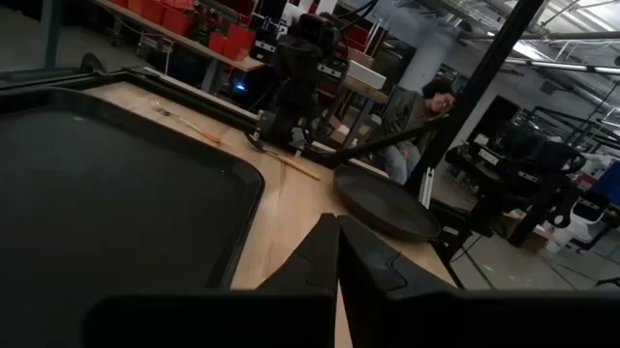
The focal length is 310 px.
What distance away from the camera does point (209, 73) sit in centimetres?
261.4

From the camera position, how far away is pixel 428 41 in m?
5.18

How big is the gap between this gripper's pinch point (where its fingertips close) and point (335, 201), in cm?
53.1

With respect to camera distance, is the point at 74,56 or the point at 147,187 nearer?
the point at 147,187

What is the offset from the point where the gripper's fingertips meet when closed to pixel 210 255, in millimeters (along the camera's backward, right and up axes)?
(-231, -121, -67)

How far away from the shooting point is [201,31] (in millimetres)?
2222

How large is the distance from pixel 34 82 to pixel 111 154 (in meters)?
0.20

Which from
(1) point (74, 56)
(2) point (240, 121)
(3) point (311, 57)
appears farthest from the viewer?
(1) point (74, 56)

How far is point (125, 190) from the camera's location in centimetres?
37.9

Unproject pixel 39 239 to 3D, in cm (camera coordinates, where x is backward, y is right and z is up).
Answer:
(-27.0, -23.8, -5.5)

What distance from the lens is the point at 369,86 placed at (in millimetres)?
2535

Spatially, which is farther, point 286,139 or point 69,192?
point 286,139

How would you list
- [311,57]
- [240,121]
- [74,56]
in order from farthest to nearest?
[74,56], [240,121], [311,57]

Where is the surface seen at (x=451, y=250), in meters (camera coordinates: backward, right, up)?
(-0.875, 0.392, -0.208)

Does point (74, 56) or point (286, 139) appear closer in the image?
point (286, 139)

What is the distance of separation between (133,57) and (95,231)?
13.881ft

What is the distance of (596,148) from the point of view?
4.58 metres

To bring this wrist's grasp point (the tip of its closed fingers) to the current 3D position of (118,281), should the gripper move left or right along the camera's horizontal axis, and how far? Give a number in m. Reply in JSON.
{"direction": "left", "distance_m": 0.177}

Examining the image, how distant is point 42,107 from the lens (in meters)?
0.46

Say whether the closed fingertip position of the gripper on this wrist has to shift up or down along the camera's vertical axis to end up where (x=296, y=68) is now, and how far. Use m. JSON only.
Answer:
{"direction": "up", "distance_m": 0.207}

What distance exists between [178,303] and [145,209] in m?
0.38

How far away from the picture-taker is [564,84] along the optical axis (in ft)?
15.76

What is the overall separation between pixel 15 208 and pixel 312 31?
488mm

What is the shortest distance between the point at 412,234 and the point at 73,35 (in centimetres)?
444.7

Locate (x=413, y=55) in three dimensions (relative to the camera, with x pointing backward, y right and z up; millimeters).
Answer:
(-5241, 1698, 2040)

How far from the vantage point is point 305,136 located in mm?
782
